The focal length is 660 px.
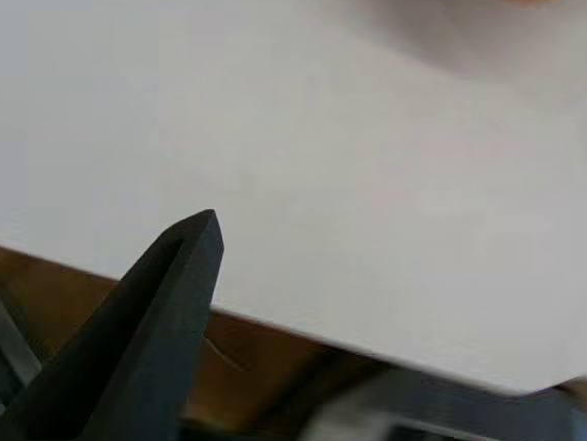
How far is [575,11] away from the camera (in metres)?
0.405

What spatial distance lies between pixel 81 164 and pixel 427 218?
188mm

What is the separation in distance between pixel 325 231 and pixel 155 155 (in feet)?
0.322

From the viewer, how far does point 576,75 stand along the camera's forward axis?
0.401 meters

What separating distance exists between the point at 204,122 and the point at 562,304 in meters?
0.237

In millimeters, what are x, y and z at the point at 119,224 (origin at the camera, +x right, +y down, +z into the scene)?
(-88, 3, 370)

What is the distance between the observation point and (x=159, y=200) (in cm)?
37.3

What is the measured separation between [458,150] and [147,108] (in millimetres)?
175

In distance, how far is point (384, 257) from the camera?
1.248 feet

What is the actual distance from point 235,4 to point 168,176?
0.336 feet

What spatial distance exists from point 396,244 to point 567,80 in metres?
0.154

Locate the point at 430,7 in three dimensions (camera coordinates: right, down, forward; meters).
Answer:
(0.083, -0.128, 0.396)

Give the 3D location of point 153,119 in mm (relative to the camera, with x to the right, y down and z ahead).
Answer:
(-72, -53, 376)

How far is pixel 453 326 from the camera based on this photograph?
38.0cm

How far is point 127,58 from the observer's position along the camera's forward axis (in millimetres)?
378

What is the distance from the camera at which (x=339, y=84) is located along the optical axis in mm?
387

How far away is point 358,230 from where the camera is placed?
14.98 inches

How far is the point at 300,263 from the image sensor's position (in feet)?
1.233
